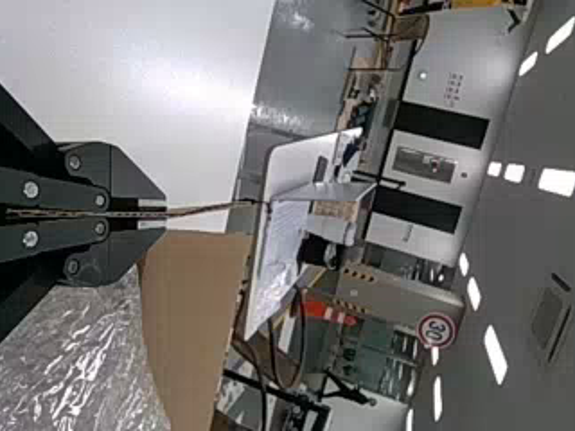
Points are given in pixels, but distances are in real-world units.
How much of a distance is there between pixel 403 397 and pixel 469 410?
21.969ft

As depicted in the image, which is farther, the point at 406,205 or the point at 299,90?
the point at 406,205

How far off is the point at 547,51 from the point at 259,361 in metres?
8.133

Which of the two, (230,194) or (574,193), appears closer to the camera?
(230,194)

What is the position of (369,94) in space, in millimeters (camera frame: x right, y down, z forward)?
(1145, -1697, 5340)

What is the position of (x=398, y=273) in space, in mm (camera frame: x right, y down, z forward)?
(3156, 1667, 10864)

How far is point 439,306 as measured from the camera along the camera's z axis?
7.720 metres

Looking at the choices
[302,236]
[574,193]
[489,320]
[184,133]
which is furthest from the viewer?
[489,320]

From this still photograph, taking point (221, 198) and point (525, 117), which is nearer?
point (221, 198)

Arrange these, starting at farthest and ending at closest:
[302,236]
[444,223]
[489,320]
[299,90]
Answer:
[444,223] > [489,320] > [299,90] > [302,236]

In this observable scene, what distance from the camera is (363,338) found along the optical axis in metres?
11.891

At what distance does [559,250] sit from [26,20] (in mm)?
4828

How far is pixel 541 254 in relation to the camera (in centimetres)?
438.7

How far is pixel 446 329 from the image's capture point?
462.9 cm

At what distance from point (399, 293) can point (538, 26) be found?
6803 millimetres

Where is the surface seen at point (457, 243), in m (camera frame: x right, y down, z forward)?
(4.594, 0.755, 10.150)

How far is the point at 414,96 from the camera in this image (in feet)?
33.011

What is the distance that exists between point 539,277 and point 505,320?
1035 mm

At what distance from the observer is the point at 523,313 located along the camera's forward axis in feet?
14.429

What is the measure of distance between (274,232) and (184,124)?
0.709 m

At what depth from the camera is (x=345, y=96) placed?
434.2 cm

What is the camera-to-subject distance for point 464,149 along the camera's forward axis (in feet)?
32.083

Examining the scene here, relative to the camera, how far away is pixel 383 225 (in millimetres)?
10866
